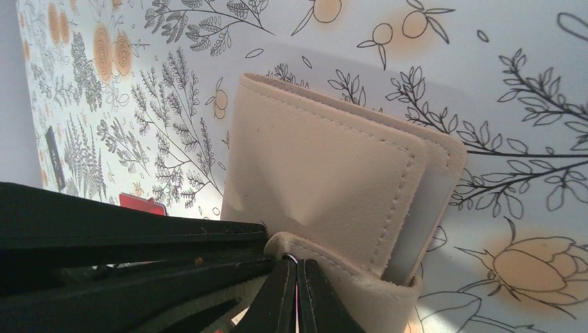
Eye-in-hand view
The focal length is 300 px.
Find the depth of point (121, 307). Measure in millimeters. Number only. 68
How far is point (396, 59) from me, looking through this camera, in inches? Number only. 3.2
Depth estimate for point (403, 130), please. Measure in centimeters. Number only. 8.0
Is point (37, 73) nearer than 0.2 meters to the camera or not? Nope.
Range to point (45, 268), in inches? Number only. 3.0
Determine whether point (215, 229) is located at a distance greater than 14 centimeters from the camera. Nope.
